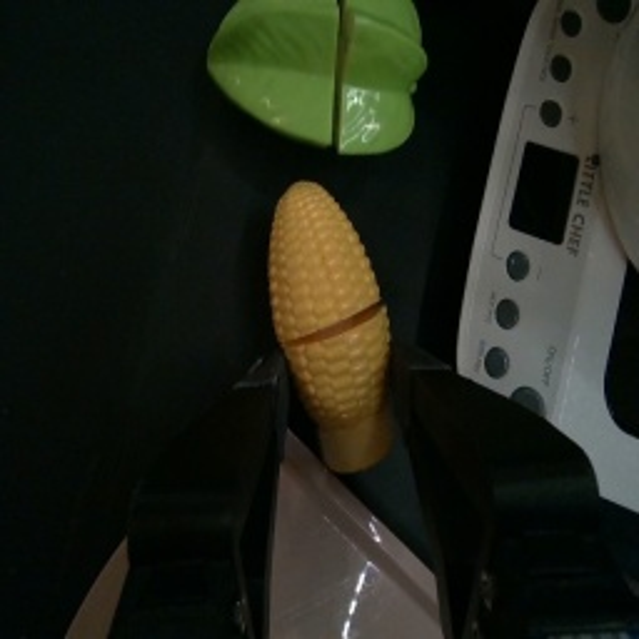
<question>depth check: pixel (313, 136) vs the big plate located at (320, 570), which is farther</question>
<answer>big plate located at (320, 570)</answer>
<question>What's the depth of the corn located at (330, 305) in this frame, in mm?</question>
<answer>123</answer>
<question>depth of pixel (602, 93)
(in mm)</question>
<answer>146</answer>
